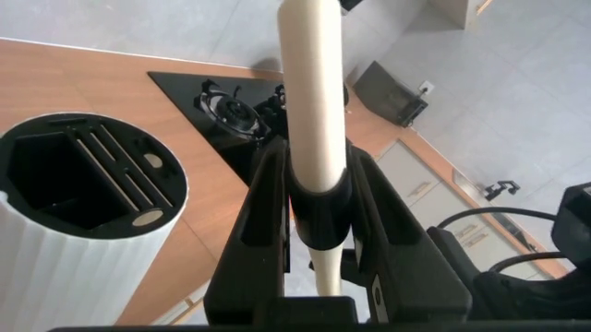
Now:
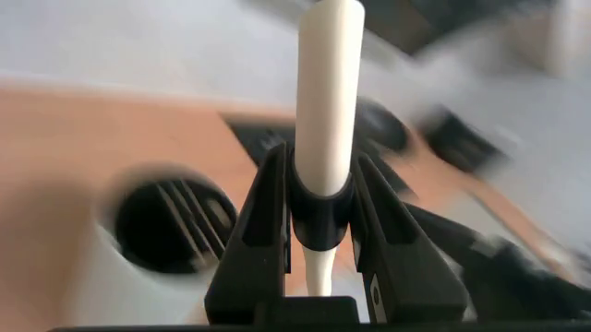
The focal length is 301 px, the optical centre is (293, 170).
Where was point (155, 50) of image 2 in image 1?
out of view
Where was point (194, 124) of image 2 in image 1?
[105, 78]
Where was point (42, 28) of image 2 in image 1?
out of view
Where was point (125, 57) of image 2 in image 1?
out of view
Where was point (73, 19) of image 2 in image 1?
out of view
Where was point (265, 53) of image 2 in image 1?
out of view
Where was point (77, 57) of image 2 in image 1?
out of view
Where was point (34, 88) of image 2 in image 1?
out of view
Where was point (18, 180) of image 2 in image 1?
out of view
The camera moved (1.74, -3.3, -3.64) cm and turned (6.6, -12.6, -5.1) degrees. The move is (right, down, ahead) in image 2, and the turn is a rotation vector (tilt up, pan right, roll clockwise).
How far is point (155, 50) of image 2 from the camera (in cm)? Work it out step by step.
In image 1: out of view, so can't triangulate
Depth by eye ≈ 70.0 cm
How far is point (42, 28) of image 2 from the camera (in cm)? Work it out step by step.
In image 1: out of view, so can't triangulate
Depth by eye ≈ 54.5 cm
